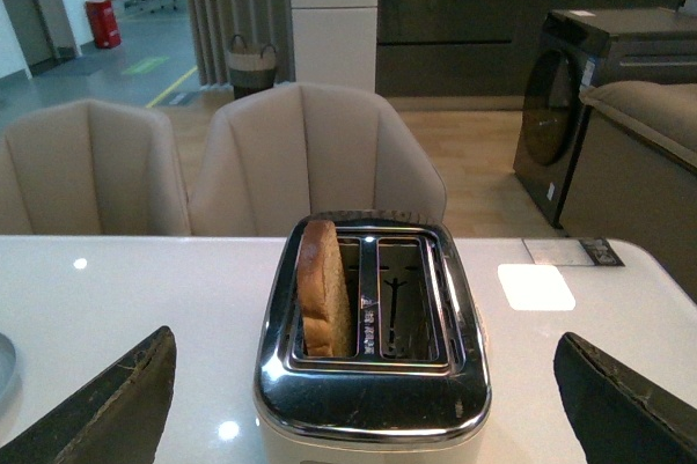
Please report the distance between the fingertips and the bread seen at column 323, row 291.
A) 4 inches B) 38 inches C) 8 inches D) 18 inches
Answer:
C
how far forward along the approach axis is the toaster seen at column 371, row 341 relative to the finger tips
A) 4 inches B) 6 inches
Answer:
B
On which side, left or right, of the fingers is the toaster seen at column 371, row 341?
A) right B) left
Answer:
A
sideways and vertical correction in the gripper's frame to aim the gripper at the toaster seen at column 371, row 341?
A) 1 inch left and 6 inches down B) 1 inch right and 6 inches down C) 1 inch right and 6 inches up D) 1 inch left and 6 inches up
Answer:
B
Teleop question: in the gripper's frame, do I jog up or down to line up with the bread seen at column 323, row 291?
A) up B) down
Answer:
B
